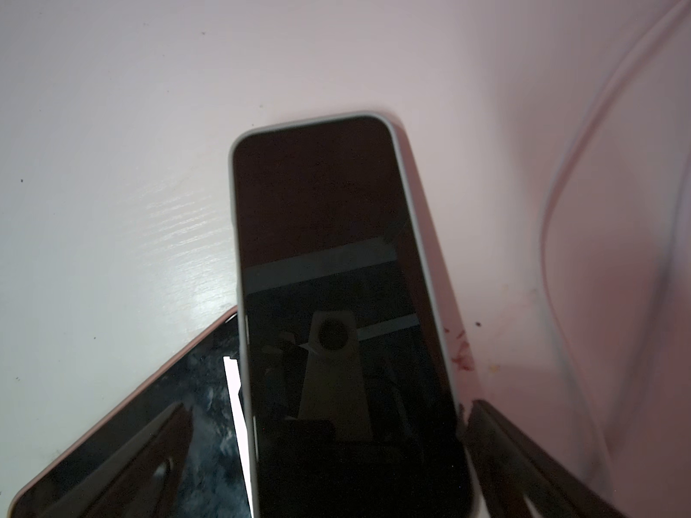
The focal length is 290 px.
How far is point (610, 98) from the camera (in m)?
0.12
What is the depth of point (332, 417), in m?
0.11
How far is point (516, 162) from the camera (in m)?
0.13
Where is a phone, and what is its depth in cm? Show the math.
Location: (362, 328)
Edge pixels: (239, 328), (437, 312)
Apparent size = √((437 − 239)² + (328 − 312)²) = 199 px
Real size ≈ 8.0 cm
Depth = focal length × real size / apparent size = 290 × 8.0 / 199 = 11.7 cm
